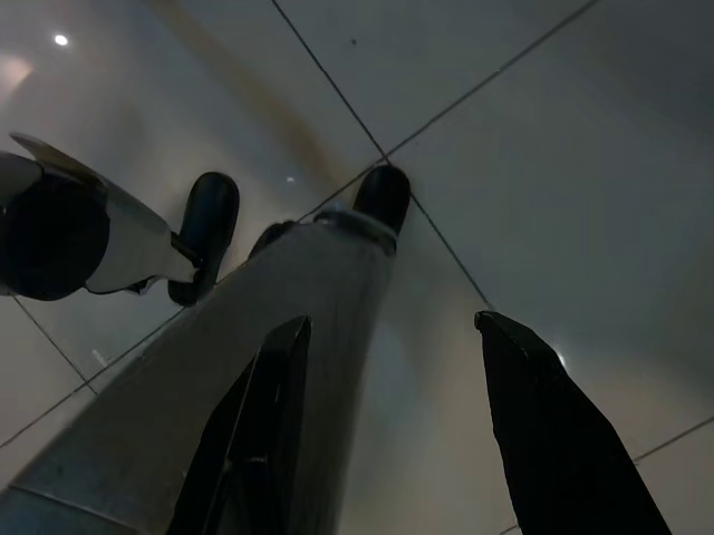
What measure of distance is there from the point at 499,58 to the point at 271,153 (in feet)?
1.049

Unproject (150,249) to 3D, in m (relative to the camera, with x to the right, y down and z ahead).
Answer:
(-0.204, -0.013, 0.446)

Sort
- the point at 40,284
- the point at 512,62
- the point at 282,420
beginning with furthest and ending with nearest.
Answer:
1. the point at 512,62
2. the point at 40,284
3. the point at 282,420

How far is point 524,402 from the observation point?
0.086 m

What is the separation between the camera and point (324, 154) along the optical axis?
606 millimetres

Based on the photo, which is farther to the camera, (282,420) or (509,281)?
(509,281)

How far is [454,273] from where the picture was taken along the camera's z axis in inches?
23.95

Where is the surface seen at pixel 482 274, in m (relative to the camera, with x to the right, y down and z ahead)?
(0.168, 0.017, 0.605)

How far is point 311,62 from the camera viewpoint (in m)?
0.594

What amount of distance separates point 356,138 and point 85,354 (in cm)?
52.3

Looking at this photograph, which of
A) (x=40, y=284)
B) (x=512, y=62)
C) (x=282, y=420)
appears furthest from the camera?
(x=512, y=62)

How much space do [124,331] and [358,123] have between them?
1.532 feet

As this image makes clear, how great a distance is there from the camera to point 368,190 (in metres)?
0.588

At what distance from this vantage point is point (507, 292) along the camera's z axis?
1.983ft

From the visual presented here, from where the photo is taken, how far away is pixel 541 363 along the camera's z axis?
87 mm

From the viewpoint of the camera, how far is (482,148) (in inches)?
23.19

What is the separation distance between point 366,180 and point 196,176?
0.236 m

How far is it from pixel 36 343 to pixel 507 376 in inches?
30.95

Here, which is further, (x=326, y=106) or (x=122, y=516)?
(x=326, y=106)

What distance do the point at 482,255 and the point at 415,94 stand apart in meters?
0.230

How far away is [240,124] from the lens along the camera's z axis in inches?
24.04

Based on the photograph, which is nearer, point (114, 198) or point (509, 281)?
point (114, 198)

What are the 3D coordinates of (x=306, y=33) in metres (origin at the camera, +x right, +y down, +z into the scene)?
(-0.067, -0.299, 0.590)
